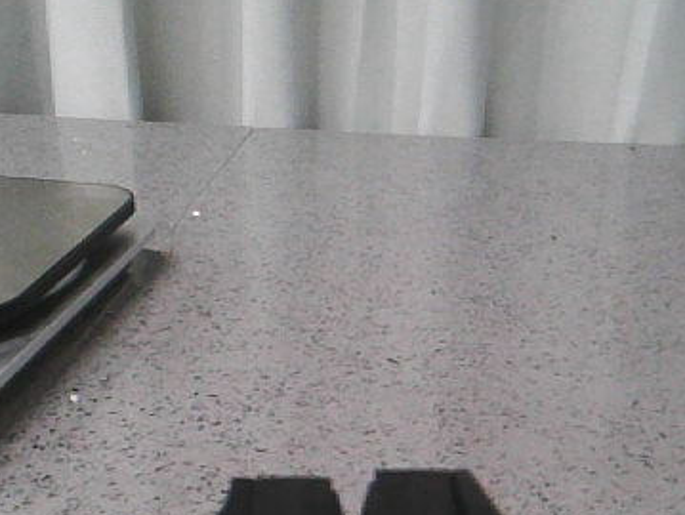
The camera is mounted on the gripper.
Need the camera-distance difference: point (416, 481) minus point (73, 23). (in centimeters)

-61.0 centimetres.

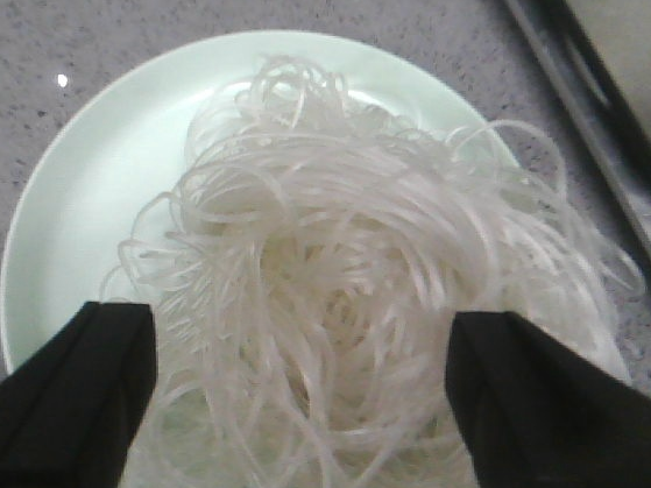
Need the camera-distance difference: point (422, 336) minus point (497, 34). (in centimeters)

-9.4 centimetres.

